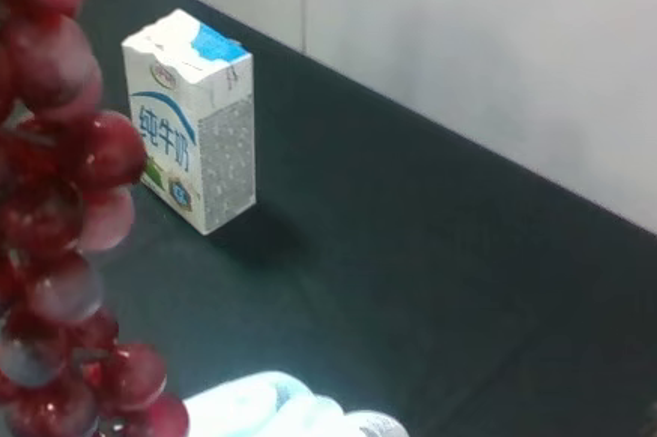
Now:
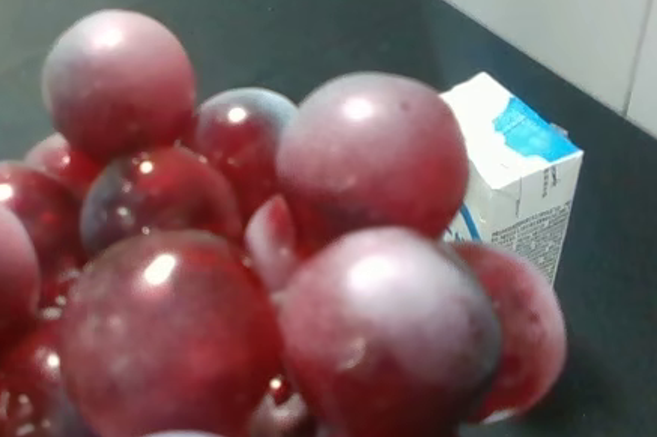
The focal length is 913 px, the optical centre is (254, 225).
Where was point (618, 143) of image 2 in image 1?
[300, 72]
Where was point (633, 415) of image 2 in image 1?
[321, 252]
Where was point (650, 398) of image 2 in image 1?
[332, 240]
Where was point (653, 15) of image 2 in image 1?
out of view
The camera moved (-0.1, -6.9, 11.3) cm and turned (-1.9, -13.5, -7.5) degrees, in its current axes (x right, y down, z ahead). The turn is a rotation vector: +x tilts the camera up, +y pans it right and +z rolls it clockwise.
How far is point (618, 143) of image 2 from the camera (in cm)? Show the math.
Same point in image 1: (300, 72)
Lens distortion: small
With the camera's turn undone = (300, 72) rotated by (1.9, 13.5, 7.5) degrees = (546, 55)
Shift in y = 55 - 143 = -88 px
Pixels from centre = 55 - 225 = -170 px
Depth = (focal length · move down - pixels from centre · move ahead) / shift = (913 · (-6.9) - (-170) · 11.3) / (-88) = (-6299.7 - (-1921)) / (-88) = -4378.7 / (-88) = 49.8 cm
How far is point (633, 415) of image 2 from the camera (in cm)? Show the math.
Same point in image 1: (321, 252)
Lens distortion: small
With the camera's turn undone = (321, 252) rotated by (1.9, 13.5, 7.5) degrees = (542, 246)
Shift in y = 246 - 415 = -169 px
Pixels from centre = 246 - 225 = 21 px
Depth = (focal length · move down - pixels from centre · move ahead) / shift = (913 · (-6.9) - 21 · 11.3) / (-169) = (-6299.7 - 237.3) / (-169) = -6537 / (-169) = 38.7 cm
